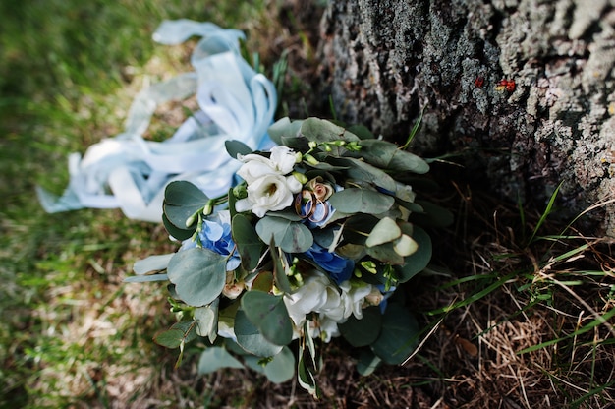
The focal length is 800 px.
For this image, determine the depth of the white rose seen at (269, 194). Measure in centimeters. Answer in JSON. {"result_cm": 61.4}
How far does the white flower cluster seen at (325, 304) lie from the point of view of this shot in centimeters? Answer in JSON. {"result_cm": 62.0}
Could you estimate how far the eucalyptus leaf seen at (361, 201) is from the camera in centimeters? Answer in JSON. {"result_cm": 60.3}
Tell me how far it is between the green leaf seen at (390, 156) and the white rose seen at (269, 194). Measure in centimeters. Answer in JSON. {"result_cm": 10.4}
